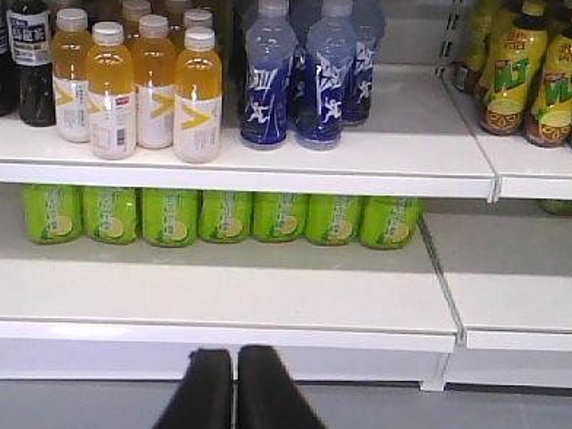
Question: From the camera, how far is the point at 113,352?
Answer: 46.3 inches

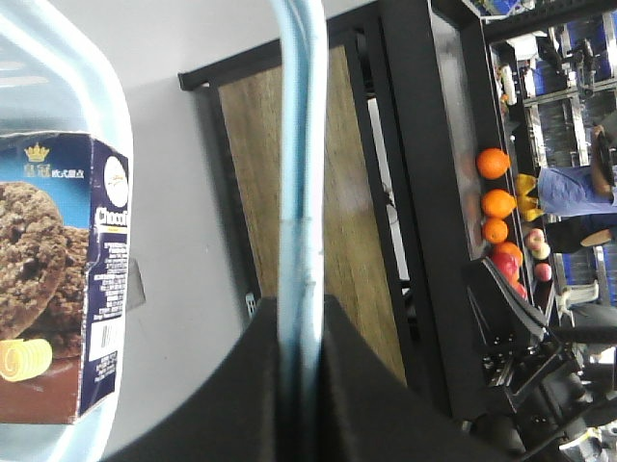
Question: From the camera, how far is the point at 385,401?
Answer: 2.9 inches

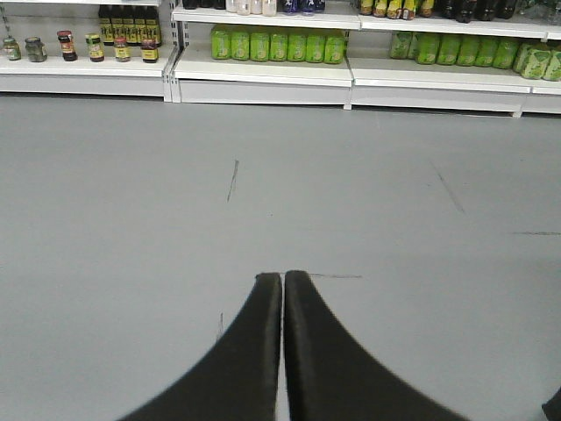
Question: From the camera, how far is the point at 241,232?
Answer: 58.7 inches

